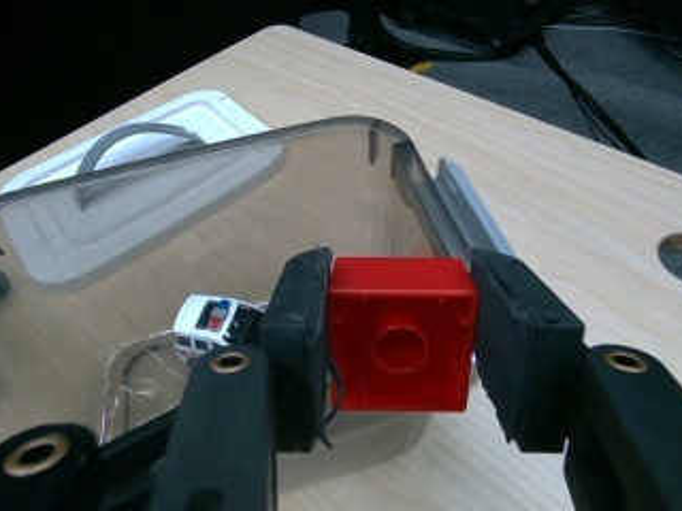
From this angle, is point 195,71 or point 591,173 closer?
point 591,173

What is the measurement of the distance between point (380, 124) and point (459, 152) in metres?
0.197

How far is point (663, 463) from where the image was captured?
48 millimetres

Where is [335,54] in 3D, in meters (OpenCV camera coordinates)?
(-0.006, -0.240, 0.551)

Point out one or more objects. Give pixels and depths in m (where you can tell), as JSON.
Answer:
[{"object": "small white toy car", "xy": [212, 320], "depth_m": 0.283}, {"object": "clear plastic bin", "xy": [71, 256]}, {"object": "red brick", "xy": [401, 337], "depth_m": 0.095}]

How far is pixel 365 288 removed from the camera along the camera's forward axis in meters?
0.094

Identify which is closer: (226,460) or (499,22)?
(226,460)

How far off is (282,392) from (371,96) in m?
0.455

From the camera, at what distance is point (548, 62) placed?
158.4 cm

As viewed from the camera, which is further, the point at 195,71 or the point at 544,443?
the point at 195,71

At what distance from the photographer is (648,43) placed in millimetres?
1629

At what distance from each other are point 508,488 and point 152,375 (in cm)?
23.0

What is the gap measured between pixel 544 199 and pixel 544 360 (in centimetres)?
33.7

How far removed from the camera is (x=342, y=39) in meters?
1.667

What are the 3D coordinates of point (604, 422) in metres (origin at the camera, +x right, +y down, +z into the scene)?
(0.035, 0.022, 0.059)

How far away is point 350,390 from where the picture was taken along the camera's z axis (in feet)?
0.332

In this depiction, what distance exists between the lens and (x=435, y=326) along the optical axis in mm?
94

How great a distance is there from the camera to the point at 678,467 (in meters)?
0.048
